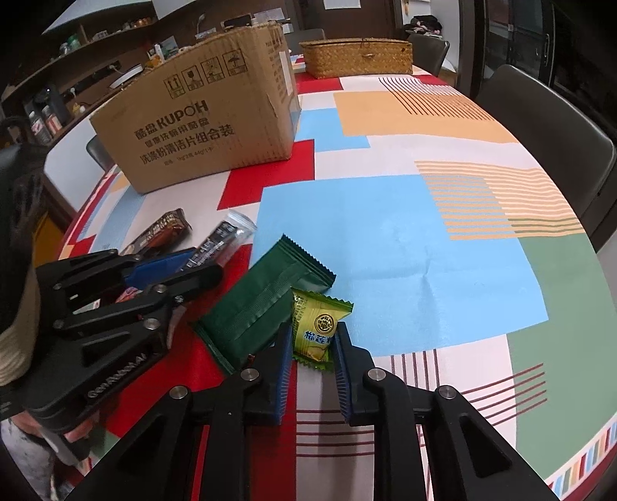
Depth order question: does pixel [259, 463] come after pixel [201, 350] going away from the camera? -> No
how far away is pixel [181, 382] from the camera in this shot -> 13.1 centimeters
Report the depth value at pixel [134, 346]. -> 6.9 centimeters
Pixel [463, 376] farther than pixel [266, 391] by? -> 3.5 centimeters
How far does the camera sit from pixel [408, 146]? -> 22.3 centimeters
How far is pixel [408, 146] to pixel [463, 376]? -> 22.9 centimeters
